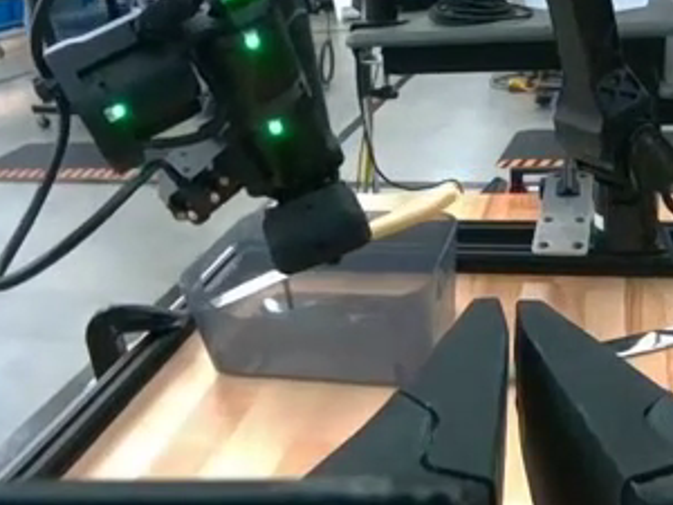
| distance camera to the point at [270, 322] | 55.1 centimeters |
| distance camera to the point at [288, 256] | 43.9 centimeters |
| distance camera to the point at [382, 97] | 115.1 centimeters |
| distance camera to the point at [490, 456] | 6.2 centimeters |
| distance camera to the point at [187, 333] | 63.5 centimeters |
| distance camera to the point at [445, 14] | 103.2 centimeters |
